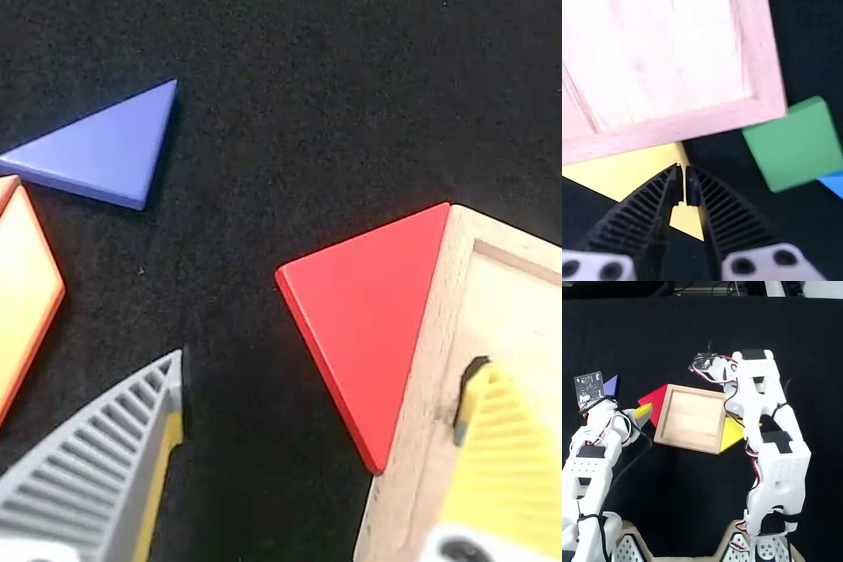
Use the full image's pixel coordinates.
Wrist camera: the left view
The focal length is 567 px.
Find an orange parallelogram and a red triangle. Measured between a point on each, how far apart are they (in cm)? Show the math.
Orange parallelogram: pixel (0, 306), depth ≈ 16.1 cm
Red triangle: pixel (366, 315), depth ≈ 17.5 cm
Offset across the image ≈ 10.7 cm
Depth offset = 17.5 - 16.1 = 1.4 cm
Straight-line distance = sqrt(offset across the image^2 + depth offset^2) = sqrt(10.7^2 + 1.4^2) = 10.8 cm
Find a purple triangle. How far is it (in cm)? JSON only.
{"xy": [101, 153], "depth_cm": 18.4}
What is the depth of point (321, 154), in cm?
20.6
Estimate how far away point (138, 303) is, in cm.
17.6
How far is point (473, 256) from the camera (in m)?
0.193
